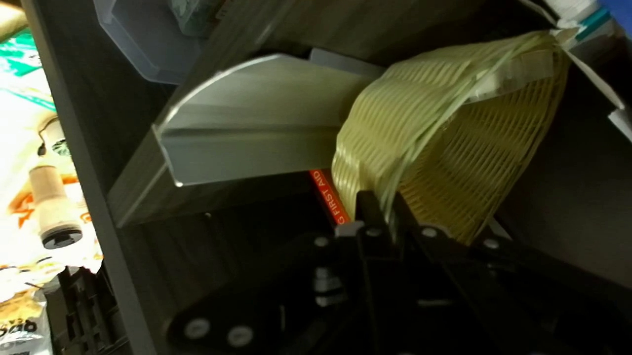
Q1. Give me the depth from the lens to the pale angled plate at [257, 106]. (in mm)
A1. 180 mm

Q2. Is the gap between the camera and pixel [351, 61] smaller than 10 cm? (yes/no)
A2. No

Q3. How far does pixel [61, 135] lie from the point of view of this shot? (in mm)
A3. 804 mm

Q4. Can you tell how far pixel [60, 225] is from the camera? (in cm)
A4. 88.5 cm

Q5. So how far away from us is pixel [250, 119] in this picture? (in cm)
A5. 18.8 cm

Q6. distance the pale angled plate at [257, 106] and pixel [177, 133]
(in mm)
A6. 41 mm

